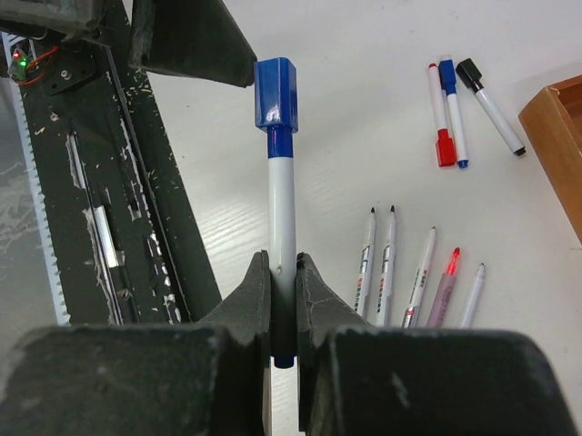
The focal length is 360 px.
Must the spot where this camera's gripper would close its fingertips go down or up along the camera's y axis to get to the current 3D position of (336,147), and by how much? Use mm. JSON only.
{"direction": "up", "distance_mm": 87}

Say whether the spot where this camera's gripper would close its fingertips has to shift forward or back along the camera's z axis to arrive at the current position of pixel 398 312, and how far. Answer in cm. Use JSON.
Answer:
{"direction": "forward", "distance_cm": 15.6}

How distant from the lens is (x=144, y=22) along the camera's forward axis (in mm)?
111

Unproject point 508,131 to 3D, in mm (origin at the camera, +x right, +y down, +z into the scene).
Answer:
(196, -79, 316)

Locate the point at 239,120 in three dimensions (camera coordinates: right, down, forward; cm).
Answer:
(-5.4, -10.4, 37.4)

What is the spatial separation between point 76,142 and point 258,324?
0.415m

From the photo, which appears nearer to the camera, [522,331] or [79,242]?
[522,331]

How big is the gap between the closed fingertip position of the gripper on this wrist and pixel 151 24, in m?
0.097

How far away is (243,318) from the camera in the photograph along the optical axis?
3.21 inches

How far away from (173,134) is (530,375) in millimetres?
395

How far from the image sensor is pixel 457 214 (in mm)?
316

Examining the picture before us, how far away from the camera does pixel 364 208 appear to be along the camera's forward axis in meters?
0.331

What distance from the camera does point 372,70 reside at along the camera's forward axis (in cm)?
36.0

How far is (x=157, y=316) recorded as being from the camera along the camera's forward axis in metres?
0.342

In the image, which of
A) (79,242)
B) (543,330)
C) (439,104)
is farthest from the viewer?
(79,242)

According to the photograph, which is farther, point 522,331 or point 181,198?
point 181,198

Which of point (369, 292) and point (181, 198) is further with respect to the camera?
point (181, 198)

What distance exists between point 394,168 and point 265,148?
0.129 m

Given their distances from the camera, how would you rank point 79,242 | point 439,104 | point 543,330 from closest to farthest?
point 543,330 < point 439,104 < point 79,242

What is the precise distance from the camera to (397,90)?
0.350 m

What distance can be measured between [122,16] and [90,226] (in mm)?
267

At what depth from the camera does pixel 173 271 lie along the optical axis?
0.357m

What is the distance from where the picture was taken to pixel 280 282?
0.373ft

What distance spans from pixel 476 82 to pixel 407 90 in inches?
2.40

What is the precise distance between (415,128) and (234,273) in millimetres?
223

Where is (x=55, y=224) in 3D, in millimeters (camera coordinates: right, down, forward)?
(-254, 6, 380)

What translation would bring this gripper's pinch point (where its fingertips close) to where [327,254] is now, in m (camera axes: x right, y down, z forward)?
(0.036, 0.016, 0.179)
